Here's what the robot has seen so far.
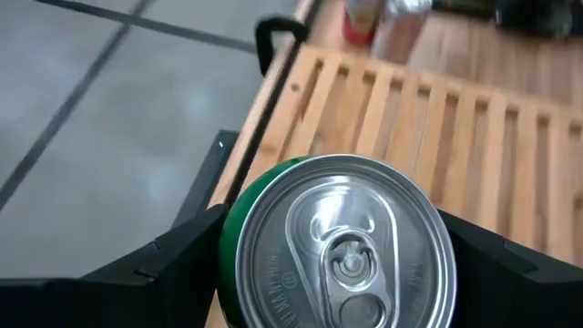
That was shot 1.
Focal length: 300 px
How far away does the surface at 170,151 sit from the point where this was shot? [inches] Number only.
56.5
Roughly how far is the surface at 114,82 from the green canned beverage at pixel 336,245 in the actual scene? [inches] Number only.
75.1
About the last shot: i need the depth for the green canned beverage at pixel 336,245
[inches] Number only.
2.9
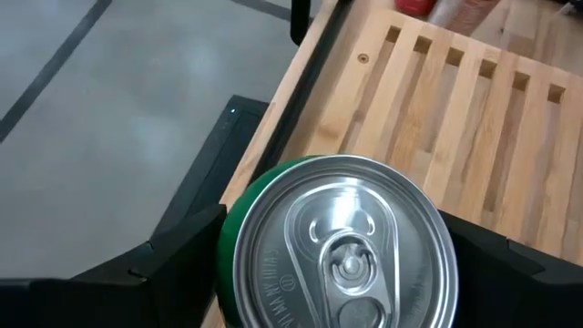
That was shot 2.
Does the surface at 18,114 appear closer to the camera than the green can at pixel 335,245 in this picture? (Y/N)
N.
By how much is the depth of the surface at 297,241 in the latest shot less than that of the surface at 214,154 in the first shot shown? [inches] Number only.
28.2
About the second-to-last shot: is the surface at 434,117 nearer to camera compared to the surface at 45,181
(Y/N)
Y.
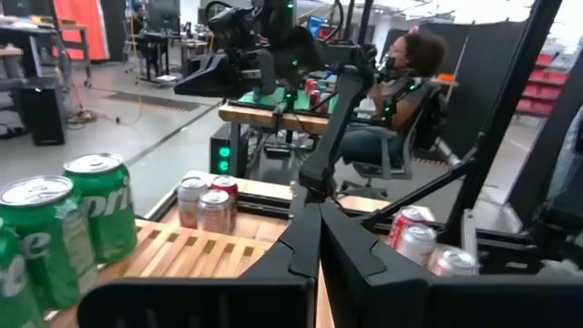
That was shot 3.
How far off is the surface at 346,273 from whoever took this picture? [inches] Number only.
2.8
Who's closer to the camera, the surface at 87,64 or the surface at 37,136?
surface at 37,136
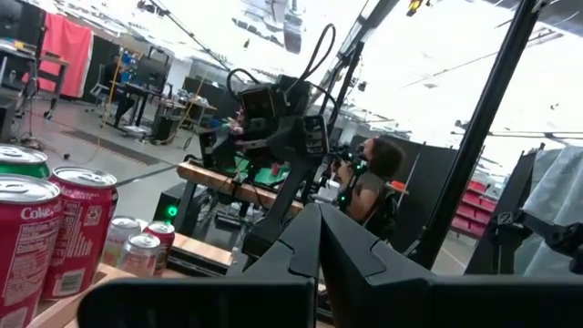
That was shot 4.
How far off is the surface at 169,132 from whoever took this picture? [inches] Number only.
204.7
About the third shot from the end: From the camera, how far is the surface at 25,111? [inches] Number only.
53.0
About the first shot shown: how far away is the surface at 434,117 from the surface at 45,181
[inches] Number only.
68.7
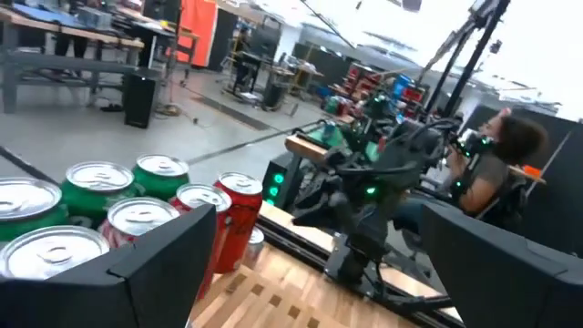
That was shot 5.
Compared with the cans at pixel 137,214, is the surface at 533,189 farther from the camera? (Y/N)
Y.
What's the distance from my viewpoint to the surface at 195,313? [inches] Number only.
12.6
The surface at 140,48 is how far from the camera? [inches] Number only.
136.2
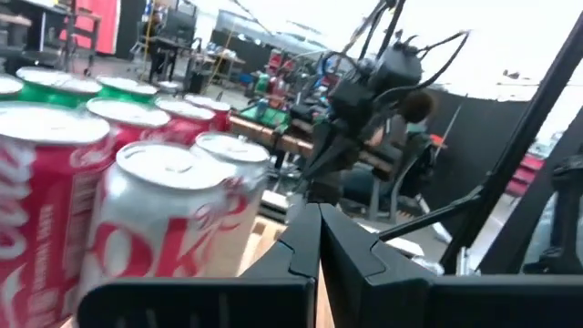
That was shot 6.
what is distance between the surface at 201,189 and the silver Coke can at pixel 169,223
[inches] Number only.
0.9
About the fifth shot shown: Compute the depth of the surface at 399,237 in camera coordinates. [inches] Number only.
84.2
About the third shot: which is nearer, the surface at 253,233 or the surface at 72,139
surface at 253,233
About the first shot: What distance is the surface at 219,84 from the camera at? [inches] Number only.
62.4
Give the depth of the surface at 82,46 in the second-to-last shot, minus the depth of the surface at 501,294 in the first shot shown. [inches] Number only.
118.2
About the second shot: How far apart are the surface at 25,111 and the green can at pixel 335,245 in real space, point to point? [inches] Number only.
71.0
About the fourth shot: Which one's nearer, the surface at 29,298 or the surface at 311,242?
surface at 311,242
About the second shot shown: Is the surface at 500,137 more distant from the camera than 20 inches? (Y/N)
N.
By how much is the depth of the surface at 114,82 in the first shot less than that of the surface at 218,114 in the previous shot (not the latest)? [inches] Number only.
116.2
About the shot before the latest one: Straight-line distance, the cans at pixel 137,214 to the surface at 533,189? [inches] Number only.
154.7
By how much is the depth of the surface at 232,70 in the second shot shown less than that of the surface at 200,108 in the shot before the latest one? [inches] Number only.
121.5
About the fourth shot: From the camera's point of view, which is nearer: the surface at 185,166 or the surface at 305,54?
surface at 185,166
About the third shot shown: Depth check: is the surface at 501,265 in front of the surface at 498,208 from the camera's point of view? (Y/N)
Y.
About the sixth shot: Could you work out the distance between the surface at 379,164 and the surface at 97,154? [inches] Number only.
13.8
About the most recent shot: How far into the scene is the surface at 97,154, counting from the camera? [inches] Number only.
6.2
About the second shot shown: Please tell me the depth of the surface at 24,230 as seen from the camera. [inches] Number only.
47.0
